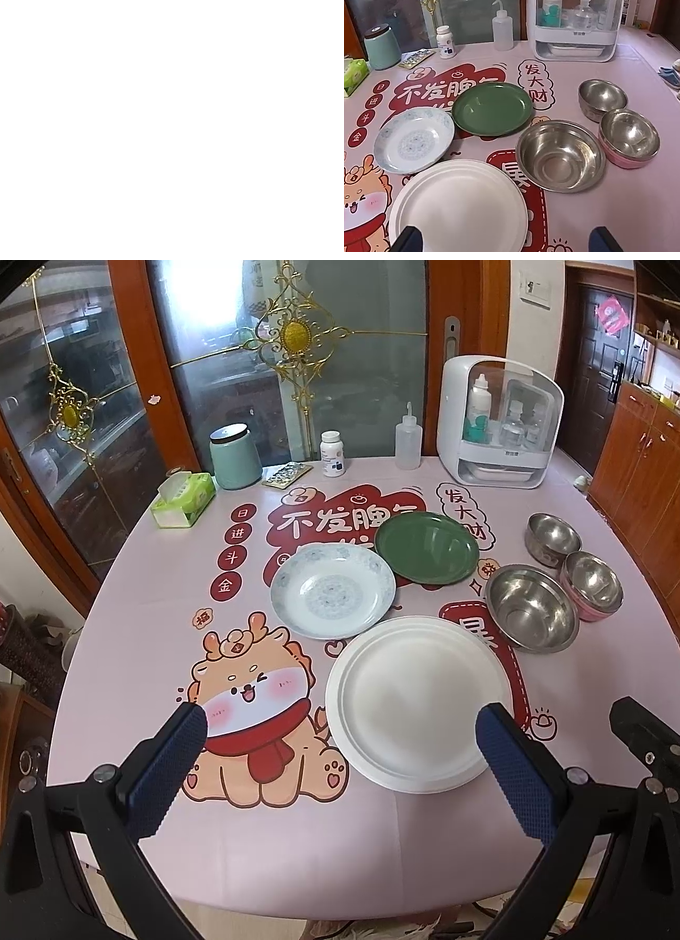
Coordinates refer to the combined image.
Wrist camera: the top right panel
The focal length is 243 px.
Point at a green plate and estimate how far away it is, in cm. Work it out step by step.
Position in the image: (491, 108)
Edges: (453, 116), (531, 102)
Apparent size = √((531 − 453)² + (116 − 102)²) = 79 px
Real size ≈ 17.5 cm
Distance from the camera = focal length × real size ÷ apparent size = 243 × 17.5 ÷ 79 = 53.8 cm
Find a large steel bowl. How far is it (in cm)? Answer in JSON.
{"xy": [560, 156], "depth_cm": 45.4}
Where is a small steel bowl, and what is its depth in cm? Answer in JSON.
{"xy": [602, 98], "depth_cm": 49.8}
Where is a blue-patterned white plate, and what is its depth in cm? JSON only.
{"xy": [414, 140], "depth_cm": 49.2}
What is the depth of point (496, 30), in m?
0.66
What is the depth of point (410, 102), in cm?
57.8
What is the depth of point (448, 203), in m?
0.41
